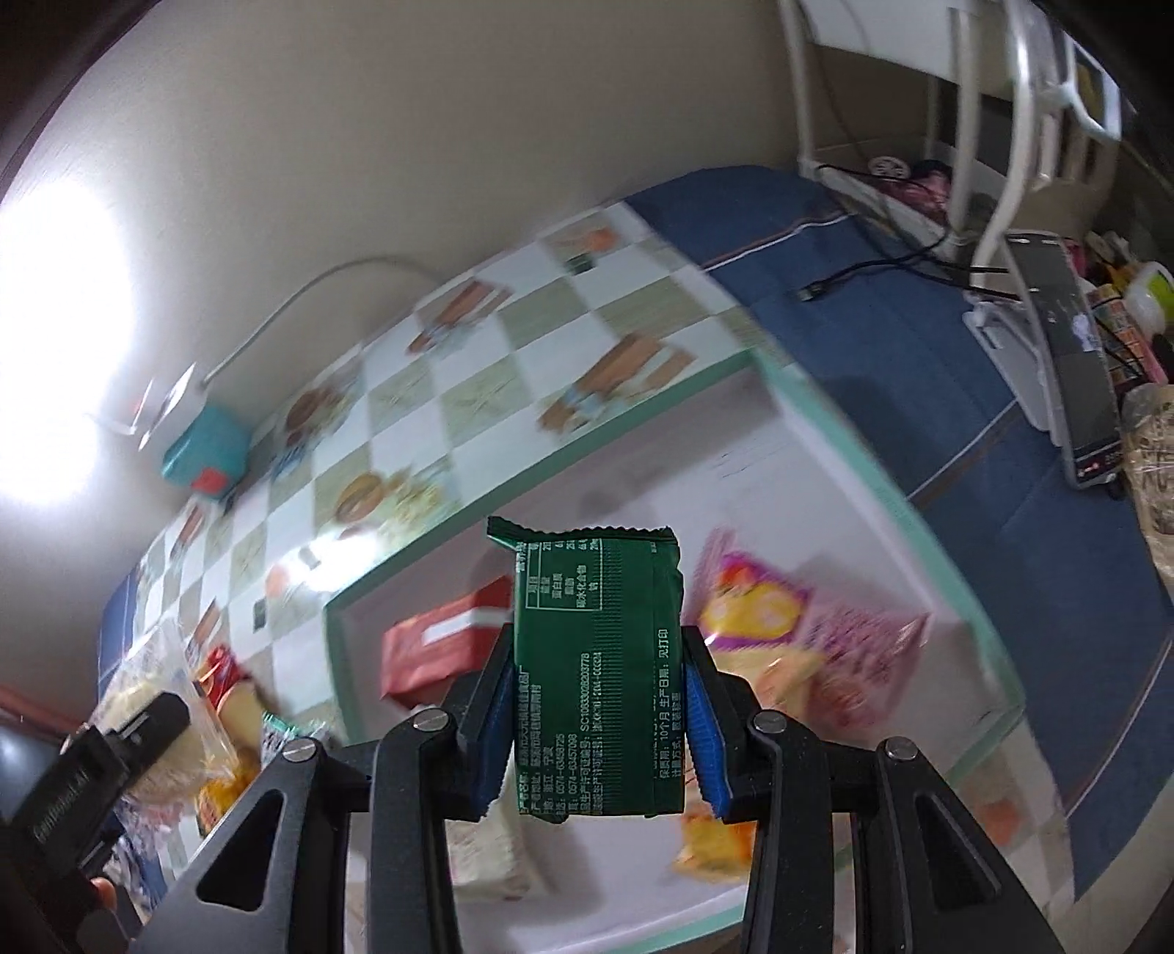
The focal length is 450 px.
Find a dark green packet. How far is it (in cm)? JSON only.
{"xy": [596, 597], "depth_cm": 10.2}
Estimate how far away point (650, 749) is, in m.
0.089
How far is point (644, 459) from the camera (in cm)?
24.5
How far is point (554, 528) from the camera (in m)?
0.243
